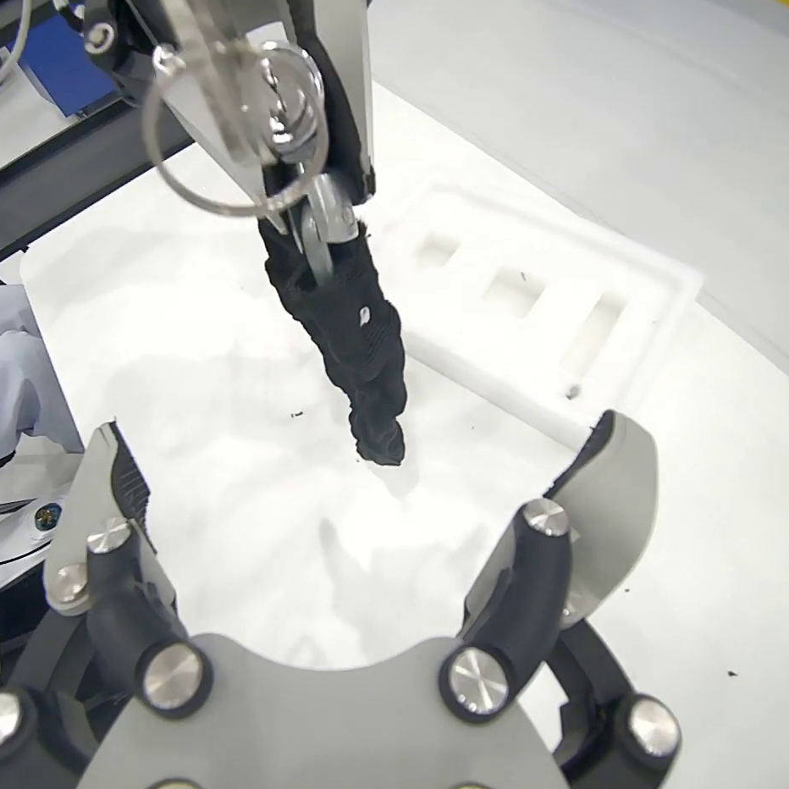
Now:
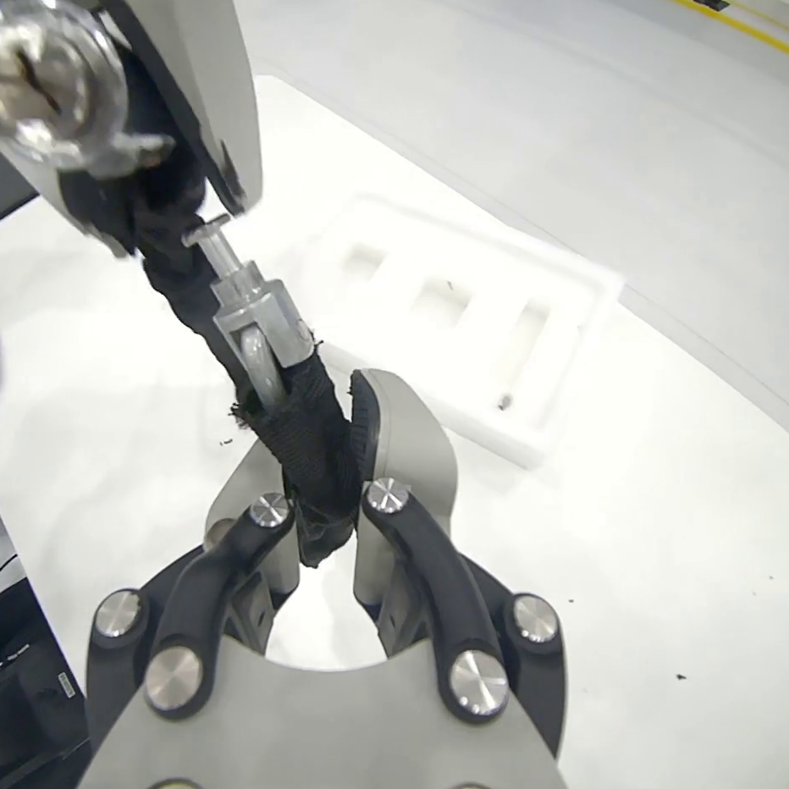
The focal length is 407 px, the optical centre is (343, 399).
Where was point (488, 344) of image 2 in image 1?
[558, 334]
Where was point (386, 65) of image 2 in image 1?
[455, 54]
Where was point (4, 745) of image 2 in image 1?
hidden
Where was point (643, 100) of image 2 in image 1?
[727, 94]
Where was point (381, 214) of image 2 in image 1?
[455, 203]
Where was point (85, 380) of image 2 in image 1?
[169, 350]
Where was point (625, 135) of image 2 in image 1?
[705, 130]
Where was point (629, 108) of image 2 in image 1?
[711, 103]
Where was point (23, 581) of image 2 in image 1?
hidden
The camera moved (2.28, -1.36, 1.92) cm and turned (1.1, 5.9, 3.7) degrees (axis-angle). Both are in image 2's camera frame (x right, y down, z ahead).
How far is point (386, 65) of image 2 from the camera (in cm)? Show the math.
Match in image 1: (455, 54)
Lens distortion: too large to triangulate
Depth by eye: about 153.6 cm
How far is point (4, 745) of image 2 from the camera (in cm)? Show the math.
Match in image 1: hidden, so can't triangulate
Depth by eye: about 55.2 cm
